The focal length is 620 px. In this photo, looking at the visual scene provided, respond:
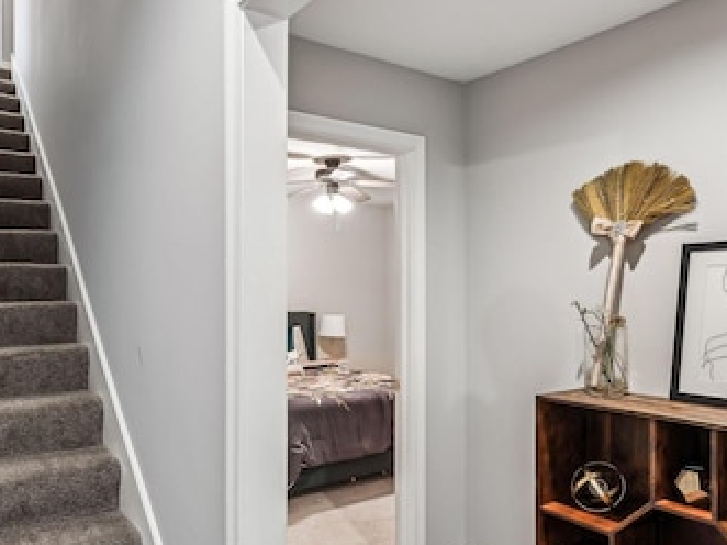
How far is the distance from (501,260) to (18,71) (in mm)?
3533

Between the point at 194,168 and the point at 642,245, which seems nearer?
the point at 194,168

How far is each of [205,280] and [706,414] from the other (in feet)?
5.07

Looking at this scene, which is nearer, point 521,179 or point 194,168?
point 194,168

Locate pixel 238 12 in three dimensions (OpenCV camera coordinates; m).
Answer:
(-0.28, -0.56, 1.36)

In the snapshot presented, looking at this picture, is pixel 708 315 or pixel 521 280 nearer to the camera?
pixel 708 315

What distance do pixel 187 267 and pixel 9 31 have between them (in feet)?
13.5

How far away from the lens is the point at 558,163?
262cm

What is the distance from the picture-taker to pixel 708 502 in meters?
1.93

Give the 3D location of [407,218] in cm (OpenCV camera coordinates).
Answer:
(19, -24, 284)

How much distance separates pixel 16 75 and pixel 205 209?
142 inches

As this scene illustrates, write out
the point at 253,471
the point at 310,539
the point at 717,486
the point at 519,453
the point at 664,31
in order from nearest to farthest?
the point at 253,471
the point at 717,486
the point at 664,31
the point at 519,453
the point at 310,539

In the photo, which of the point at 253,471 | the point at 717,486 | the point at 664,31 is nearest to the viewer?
the point at 253,471

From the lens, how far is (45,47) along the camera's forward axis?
3405 mm

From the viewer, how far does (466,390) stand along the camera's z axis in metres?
2.97

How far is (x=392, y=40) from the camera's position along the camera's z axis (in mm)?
2540

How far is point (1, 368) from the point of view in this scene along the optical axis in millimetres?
2154

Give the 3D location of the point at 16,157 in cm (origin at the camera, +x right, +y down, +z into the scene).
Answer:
(-193, -63, 331)

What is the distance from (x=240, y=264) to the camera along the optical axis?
1321 millimetres

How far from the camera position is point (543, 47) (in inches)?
103

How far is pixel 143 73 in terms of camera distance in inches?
76.2

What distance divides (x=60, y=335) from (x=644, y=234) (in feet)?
7.58

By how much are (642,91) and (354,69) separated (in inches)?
43.9
